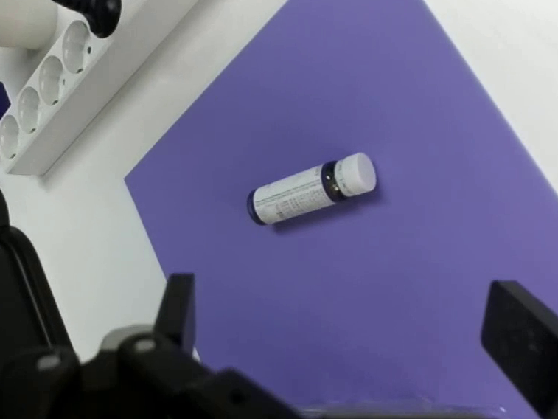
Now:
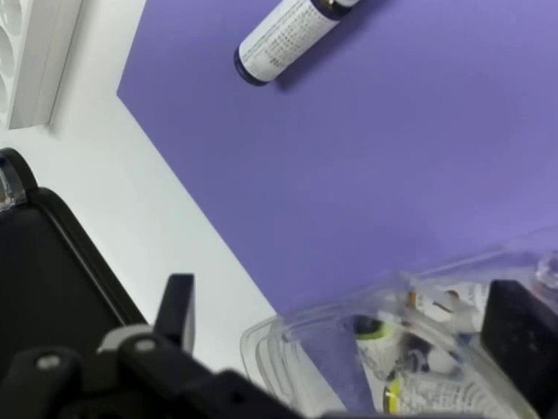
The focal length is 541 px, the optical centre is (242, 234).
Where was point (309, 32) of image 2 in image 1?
[314, 204]
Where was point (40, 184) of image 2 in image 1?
[12, 223]
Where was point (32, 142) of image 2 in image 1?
[17, 185]
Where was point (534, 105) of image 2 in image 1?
[462, 310]
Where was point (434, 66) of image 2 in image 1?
[399, 258]
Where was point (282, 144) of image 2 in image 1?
[264, 272]
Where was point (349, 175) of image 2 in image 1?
[314, 314]
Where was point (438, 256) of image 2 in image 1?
[369, 398]
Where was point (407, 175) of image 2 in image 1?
[359, 329]
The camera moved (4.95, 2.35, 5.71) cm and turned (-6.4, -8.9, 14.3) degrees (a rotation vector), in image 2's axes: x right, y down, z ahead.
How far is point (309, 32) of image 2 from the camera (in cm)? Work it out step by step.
Match in image 1: (314, 204)
Lens distortion: small
Without the rotation = (314, 204) rotated by (6.4, 8.9, -14.3) degrees = (385, 113)
Parallax in y = 113 - 32 = 81 px
Pixels from centre = 113 - 234 = -121 px
Depth = (focal length * move down - pixels from centre * move ahead) / parallax = (541 * 2.35 - (-121) * 5.71) / 81 = (1271.35 - (-690.91)) / 81 = 1962.26 / 81 = 24.2 cm
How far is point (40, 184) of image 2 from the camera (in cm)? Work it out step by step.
Match in image 1: (12, 223)
Lens distortion: small
Without the rotation = (12, 223) rotated by (6.4, 8.9, -14.3) degrees = (101, 209)
Parallax in x = 101 - 40 = 61 px
Pixels from centre = 101 - 242 = -141 px
Depth = (focal length * move right - pixels from centre * move ahead) / parallax = (541 * 4.95 - (-141) * 5.71) / 61 = (2677.95 - (-805.11)) / 61 = 3483.06 / 61 = 57.1 cm
